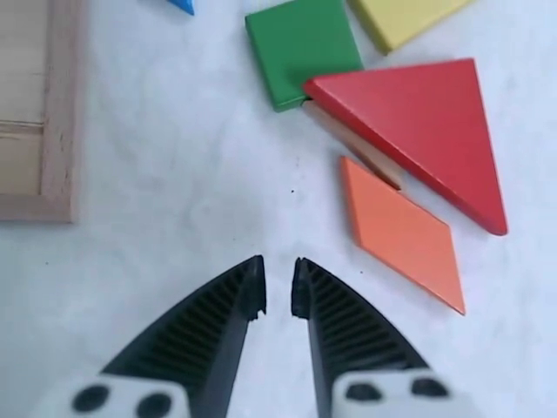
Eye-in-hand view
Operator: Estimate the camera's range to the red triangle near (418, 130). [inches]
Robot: approx. 5.5 inches
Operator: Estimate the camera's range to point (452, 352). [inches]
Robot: approx. 6.1 inches
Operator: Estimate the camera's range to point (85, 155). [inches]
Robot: approx. 5.7 inches
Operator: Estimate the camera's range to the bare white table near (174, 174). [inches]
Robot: approx. 5.8 inches
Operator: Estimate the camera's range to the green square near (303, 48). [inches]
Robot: approx. 5.5 inches
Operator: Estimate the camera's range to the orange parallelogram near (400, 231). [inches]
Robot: approx. 5.7 inches
